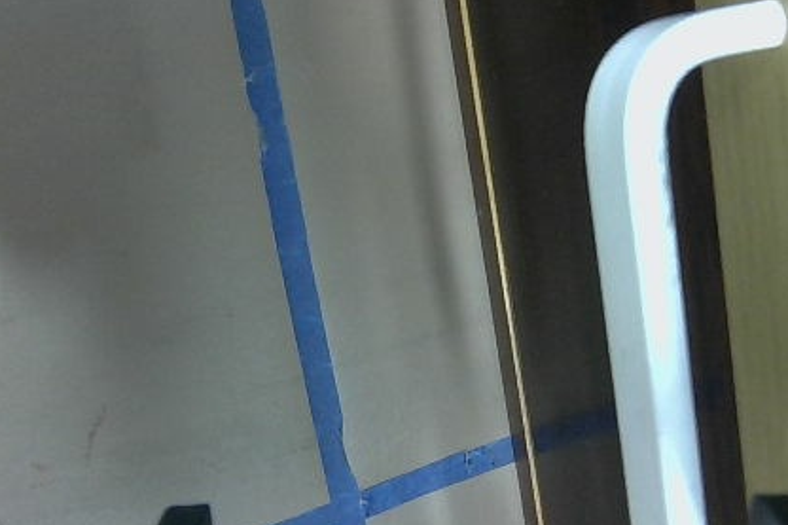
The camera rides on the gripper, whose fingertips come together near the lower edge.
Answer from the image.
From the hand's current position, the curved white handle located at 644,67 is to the right.
